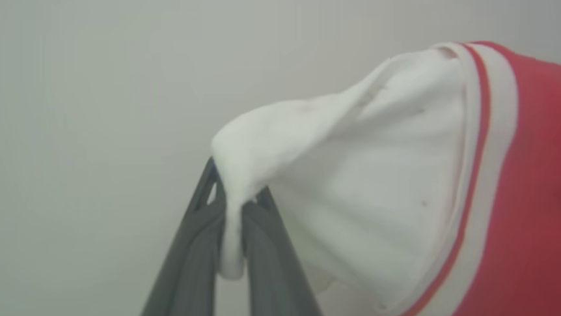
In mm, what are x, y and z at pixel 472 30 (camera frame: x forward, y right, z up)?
(339, 196, 131)

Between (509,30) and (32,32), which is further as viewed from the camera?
(509,30)

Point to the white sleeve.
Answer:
(380, 175)

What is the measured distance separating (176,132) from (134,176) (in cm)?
7.4

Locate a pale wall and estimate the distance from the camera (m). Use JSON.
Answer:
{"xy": [22, 78], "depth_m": 0.300}

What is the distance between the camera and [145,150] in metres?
0.343

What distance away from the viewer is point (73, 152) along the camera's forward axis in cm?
33.5

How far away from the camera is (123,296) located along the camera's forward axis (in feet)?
1.340

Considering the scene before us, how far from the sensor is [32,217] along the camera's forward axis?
35.7 centimetres

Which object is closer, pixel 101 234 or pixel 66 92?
pixel 66 92

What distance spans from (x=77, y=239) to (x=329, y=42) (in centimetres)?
37.8

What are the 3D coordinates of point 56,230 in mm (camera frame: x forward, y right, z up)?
(366, -278, -91)

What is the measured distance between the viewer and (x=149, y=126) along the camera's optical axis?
33.5 cm

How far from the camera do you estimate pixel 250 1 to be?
302 millimetres

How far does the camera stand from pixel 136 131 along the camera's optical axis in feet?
1.099

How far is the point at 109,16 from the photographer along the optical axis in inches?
11.44

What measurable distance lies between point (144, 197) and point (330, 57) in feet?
0.860

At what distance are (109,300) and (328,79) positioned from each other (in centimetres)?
39.7
